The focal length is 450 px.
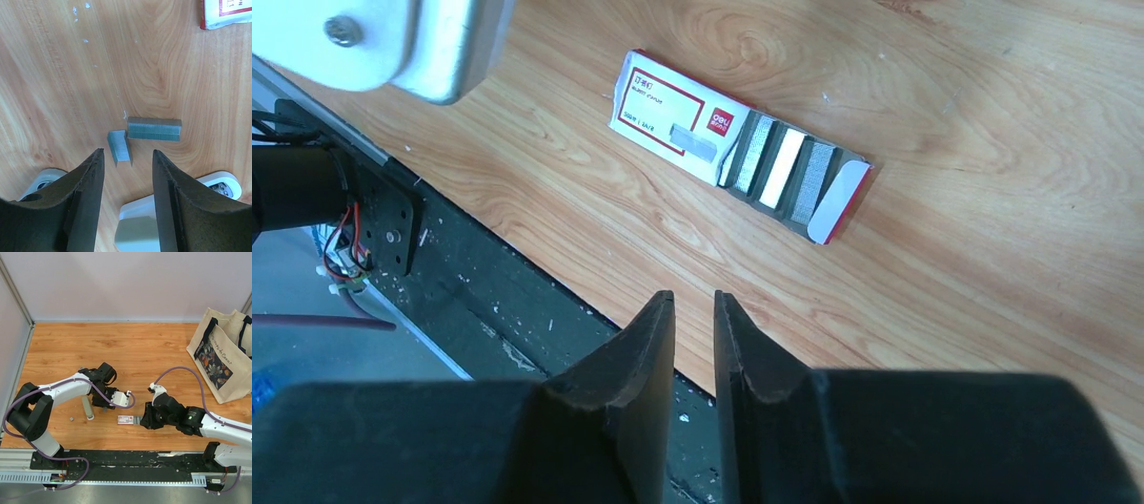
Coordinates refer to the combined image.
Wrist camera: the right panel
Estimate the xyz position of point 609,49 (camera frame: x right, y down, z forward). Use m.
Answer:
(-0.044, -0.103, 0.232)

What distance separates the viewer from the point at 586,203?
0.261 m

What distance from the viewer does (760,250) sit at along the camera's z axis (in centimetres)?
21.5

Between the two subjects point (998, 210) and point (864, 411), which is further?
point (998, 210)

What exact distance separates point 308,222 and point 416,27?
35.2 cm

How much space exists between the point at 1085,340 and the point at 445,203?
14.29 inches

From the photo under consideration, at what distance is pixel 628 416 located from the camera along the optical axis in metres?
0.063

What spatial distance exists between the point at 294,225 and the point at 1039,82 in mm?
452

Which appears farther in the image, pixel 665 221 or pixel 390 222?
pixel 390 222

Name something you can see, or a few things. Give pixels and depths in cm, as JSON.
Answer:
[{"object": "flat red-and-white staple box", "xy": [677, 120], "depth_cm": 20.7}]

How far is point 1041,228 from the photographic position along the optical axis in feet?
0.528

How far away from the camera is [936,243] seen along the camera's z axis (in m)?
0.178

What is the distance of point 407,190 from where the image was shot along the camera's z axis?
0.334 m

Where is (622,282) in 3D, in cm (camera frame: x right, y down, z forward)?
(-4.1, 1.9, 26.0)

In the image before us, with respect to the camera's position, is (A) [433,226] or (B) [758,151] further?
(A) [433,226]

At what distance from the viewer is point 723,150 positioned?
0.658 feet

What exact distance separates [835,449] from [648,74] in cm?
20.6

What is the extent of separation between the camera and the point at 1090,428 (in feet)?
0.102
